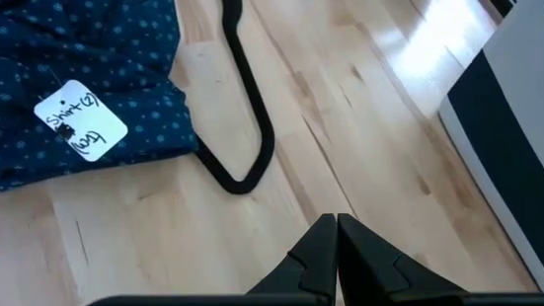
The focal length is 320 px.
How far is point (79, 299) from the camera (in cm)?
23.1
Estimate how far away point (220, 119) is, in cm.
30.7
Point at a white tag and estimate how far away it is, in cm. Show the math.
Pixel: (81, 120)
Edge pixels: (63, 137), (100, 100)
Size in pixels = √((100 − 63)² + (137 − 100)²) = 52 px
Physical size ≈ 3.5 cm
Distance from the camera = focal length × physical size / size in pixels = 320 × 3.5 / 52 = 21.5 cm
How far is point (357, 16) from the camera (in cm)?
39.6
